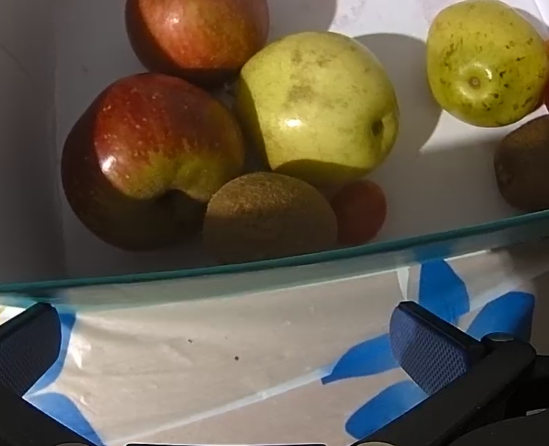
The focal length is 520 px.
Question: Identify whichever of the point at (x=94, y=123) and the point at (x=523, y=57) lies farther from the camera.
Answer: the point at (x=523, y=57)

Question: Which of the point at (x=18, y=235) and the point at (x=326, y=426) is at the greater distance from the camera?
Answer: the point at (x=326, y=426)

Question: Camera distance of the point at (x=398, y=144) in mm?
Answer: 238mm

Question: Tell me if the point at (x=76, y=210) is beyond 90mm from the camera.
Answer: yep

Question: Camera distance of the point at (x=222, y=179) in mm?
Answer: 181mm

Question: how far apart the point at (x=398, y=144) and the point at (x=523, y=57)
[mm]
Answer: 73mm

